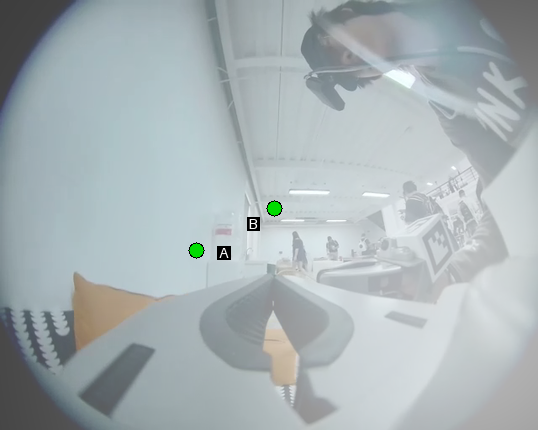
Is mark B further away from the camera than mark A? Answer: yes
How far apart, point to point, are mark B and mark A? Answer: around 3.95 m
